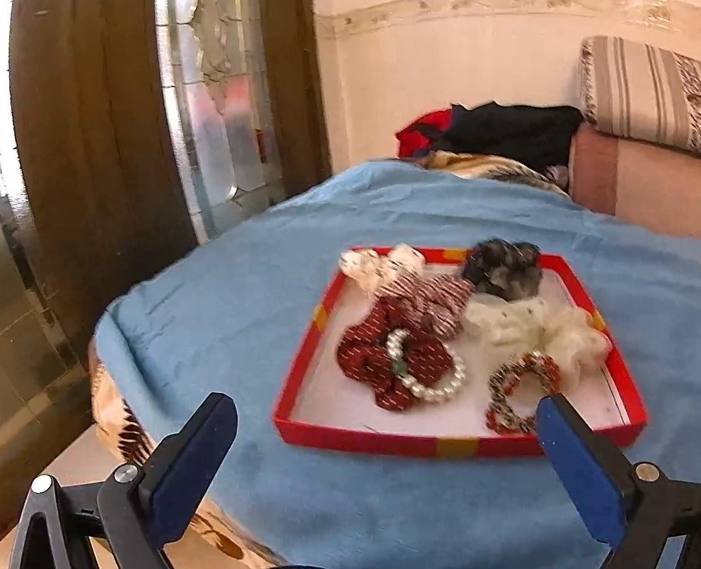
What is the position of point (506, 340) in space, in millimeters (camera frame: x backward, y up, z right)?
(-255, -44, 121)

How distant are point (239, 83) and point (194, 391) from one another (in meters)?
0.956

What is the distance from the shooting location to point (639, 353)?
0.257 meters

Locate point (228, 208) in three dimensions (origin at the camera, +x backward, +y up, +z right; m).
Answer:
(-1.020, 0.231, -0.375)

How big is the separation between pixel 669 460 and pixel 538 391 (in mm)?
124

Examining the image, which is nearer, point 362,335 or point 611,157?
point 362,335

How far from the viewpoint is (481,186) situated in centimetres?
66.6

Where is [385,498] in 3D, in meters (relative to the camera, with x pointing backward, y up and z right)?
(-0.193, -0.135, 0.019)

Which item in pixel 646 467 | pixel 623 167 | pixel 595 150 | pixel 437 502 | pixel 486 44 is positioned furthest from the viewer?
pixel 486 44

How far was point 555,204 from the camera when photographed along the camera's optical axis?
1.974 ft

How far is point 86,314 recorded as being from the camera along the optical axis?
70.6 cm

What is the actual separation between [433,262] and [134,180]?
766mm

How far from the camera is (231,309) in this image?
1.334 feet

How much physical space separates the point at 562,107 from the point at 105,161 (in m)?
1.158

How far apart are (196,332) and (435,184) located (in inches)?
21.26

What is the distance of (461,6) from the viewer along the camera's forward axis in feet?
2.593

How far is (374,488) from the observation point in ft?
0.662

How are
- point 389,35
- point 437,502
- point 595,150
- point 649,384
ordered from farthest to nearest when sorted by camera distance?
point 389,35, point 595,150, point 649,384, point 437,502

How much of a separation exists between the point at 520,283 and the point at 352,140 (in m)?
1.135

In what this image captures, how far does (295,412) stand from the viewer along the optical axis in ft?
0.859

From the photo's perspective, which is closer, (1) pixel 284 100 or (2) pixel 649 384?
(2) pixel 649 384

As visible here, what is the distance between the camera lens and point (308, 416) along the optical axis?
25.8cm

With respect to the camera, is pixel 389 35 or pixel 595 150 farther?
pixel 389 35
